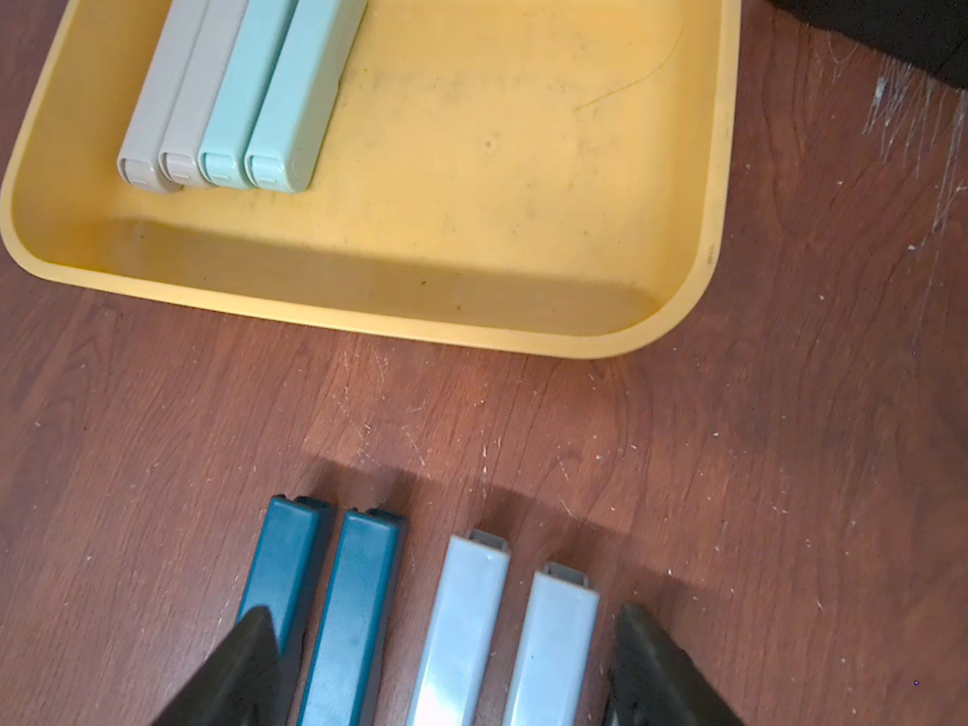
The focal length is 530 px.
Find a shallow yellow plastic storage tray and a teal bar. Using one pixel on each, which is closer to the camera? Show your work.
Shallow yellow plastic storage tray: pixel (509, 212), depth: about 29.7 cm
Teal bar: pixel (334, 721), depth: about 22.6 cm
Comparison: 22.6 < 29.7
Closer to the camera: teal bar
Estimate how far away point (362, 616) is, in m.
0.235
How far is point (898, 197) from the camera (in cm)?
26.4
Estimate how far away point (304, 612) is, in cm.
25.8
